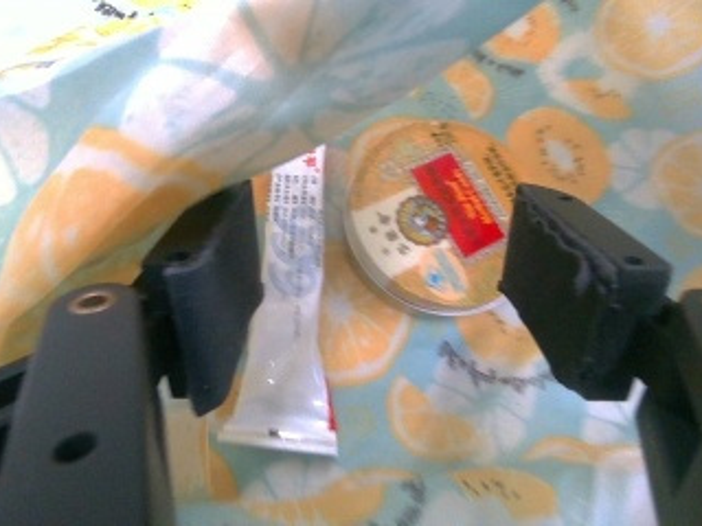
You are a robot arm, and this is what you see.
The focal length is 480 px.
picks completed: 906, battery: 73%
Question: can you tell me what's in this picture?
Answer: a white tube and a round container with a red label lie on a blue cloth printed with orange slices, with dark gripper fingers on either side.

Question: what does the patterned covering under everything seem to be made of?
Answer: it looks like it's made of fabric or a soft, flexible sheet.

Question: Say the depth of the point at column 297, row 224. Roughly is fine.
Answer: 160 millimeters

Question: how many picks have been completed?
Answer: 906 picks have been completed.

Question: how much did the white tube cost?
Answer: can't tell from the photo

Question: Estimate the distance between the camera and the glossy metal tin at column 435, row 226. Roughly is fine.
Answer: 160 millimeters

